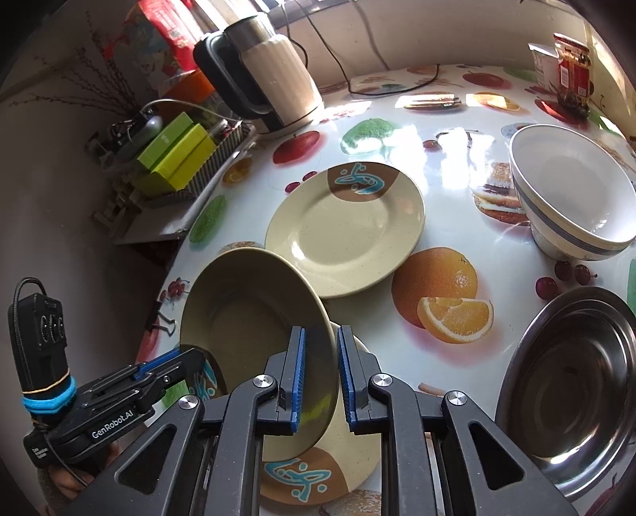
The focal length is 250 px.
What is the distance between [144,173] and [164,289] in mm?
319

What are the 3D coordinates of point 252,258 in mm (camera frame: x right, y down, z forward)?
(-41, -7, 151)

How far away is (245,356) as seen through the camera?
6.14 inches

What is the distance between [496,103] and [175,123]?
1.955 feet

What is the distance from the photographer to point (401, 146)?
246 millimetres

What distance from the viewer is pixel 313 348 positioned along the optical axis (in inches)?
4.84

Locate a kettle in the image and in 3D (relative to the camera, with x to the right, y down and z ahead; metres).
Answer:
(270,75), at (-0.075, -0.310, 0.293)

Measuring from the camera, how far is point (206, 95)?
1.385ft

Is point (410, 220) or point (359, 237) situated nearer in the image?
point (410, 220)

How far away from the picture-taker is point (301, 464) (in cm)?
13.1

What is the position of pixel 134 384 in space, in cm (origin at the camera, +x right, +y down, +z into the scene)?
(-12.5, 7.8, 11.8)

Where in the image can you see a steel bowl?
[568,385]

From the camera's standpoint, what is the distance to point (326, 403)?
0.11m

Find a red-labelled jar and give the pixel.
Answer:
(572, 67)

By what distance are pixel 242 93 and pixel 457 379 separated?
412mm

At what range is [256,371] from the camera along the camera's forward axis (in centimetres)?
14.9

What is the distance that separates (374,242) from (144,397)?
0.20m

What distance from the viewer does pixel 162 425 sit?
2.03 inches

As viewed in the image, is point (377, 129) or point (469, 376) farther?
point (377, 129)

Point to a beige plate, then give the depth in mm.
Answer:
[246, 313], 162 mm

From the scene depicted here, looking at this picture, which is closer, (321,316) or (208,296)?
(321,316)
